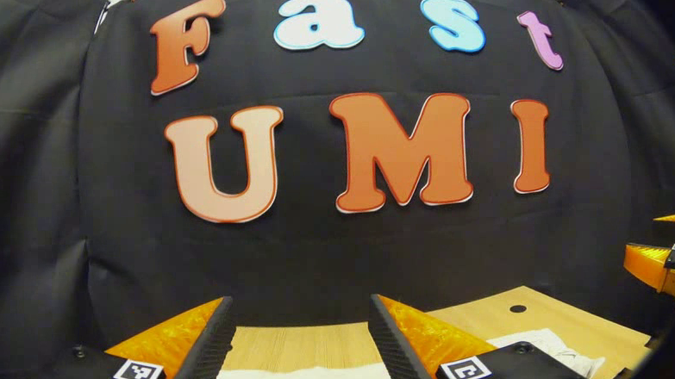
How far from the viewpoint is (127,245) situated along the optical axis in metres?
0.63

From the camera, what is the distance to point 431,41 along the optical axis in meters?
0.68

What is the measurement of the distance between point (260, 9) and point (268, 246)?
0.81m

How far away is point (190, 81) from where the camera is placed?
656 millimetres

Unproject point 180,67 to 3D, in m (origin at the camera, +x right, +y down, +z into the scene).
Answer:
(-0.453, -0.418, 0.648)

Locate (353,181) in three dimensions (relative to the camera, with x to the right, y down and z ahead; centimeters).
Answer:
(4.0, -2.3, 69.8)

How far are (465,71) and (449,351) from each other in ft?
2.74

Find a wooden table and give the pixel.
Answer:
(524, 316)

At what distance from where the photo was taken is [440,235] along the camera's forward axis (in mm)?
751

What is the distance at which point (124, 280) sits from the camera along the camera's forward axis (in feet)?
2.04

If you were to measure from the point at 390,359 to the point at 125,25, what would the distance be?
1212mm

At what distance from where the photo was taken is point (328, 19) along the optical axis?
651mm

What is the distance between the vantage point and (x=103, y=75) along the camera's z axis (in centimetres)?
59.4

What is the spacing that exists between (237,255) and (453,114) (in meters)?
0.75

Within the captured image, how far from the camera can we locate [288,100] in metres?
0.66
